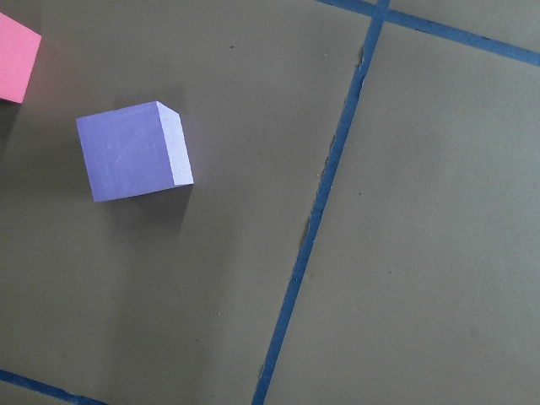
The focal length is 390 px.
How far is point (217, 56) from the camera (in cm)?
32.6
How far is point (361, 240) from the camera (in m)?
0.33
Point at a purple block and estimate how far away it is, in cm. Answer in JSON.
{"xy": [133, 145], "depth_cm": 27.3}
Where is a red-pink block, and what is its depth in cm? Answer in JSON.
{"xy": [19, 41], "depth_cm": 30.8}
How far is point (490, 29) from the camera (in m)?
0.32
